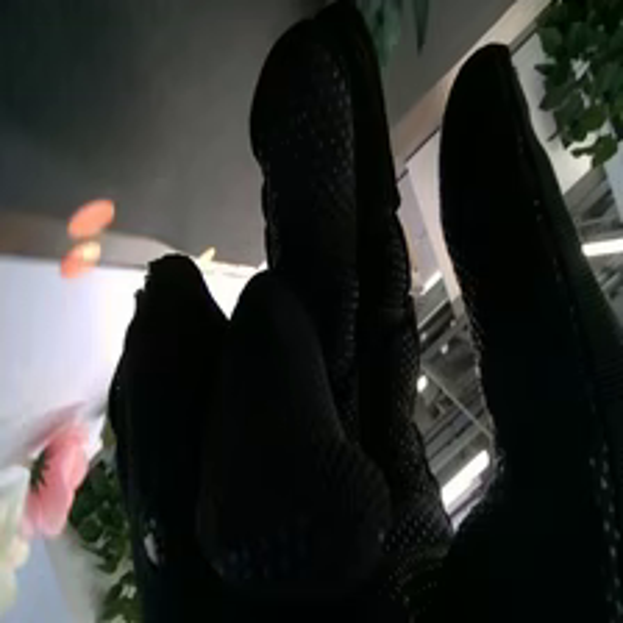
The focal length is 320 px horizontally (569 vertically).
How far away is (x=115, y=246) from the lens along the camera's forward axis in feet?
0.443

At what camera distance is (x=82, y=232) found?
0.377 feet

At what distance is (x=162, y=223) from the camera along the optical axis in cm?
14.6

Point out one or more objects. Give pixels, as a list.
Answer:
- pink flower (59, 479)

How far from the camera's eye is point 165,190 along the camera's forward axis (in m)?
0.130

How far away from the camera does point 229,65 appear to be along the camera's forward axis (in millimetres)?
105
